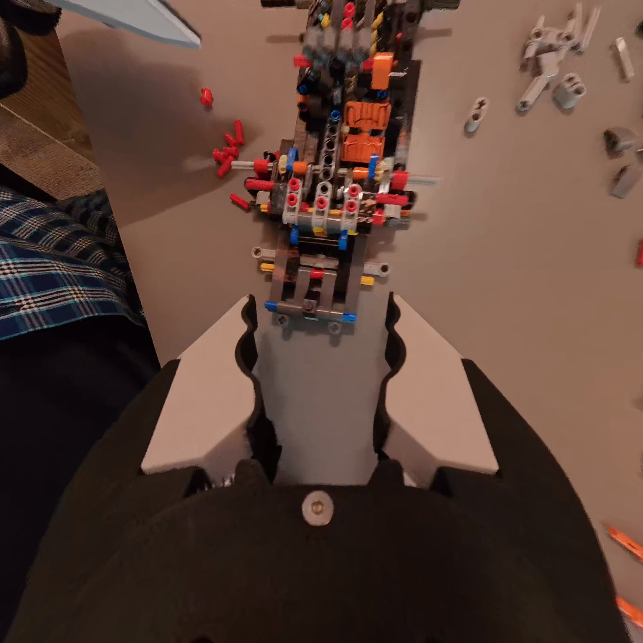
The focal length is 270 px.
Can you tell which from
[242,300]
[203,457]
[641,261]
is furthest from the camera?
[641,261]

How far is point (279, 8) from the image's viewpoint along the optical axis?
0.620 ft

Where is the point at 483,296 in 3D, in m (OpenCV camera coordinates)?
(0.097, -0.015, 0.162)

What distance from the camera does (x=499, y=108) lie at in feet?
0.540

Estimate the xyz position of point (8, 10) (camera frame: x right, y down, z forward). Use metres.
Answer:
(-0.153, -0.153, 0.132)

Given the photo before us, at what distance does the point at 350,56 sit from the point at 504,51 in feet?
0.367

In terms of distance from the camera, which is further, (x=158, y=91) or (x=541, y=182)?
(x=158, y=91)

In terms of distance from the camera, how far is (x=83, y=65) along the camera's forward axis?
0.696 ft

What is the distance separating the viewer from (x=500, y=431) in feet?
0.222

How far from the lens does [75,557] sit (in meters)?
0.046

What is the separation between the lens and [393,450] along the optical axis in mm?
72

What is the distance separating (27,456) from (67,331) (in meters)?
0.070

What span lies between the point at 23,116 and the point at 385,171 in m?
0.726

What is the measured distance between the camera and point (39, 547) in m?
0.132

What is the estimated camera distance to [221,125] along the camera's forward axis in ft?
0.632

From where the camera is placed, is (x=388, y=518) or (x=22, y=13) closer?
(x=388, y=518)

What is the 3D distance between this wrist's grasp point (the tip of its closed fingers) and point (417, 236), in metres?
0.073

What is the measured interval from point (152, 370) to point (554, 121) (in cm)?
30.4

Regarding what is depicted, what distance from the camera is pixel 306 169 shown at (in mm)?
151

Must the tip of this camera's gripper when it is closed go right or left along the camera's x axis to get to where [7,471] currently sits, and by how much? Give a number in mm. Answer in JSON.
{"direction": "left", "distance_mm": 149}

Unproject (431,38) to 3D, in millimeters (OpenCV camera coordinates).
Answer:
(70, -181, 172)

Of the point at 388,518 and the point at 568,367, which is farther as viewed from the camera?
the point at 568,367

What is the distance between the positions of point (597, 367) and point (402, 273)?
0.393 feet

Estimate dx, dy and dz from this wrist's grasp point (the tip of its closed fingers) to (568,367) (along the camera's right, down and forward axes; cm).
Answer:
(14.0, 4.1, 0.1)

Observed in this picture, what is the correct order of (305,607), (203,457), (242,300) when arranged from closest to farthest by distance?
(305,607) < (203,457) < (242,300)

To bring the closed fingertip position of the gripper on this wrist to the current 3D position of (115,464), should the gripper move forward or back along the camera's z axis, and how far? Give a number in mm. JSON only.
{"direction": "back", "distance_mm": 93}
